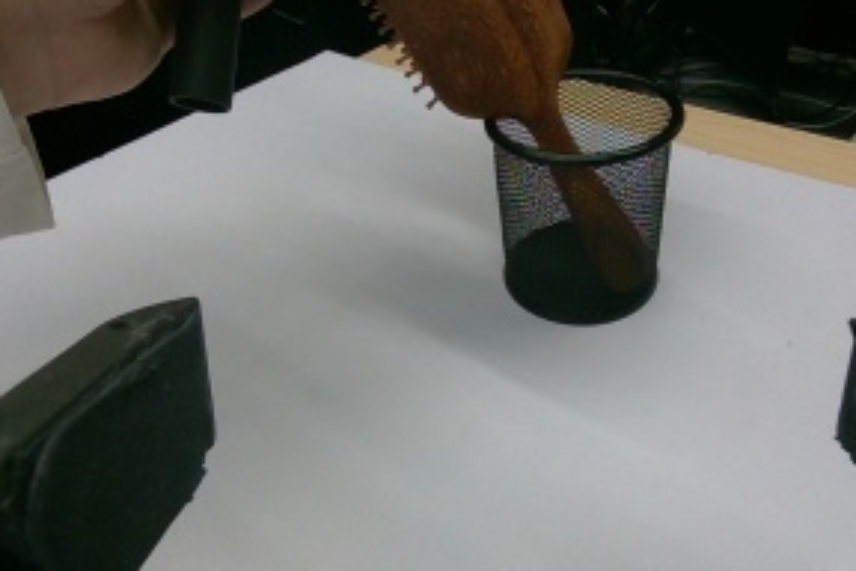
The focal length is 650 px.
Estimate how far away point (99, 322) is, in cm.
36.4
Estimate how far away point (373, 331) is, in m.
0.339
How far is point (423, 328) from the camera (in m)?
0.338
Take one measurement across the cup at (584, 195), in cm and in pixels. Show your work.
True size ≈ 12.4 cm
Endpoints: (584, 72), (584, 322)
Size in the image = 322 − 72 = 250 px
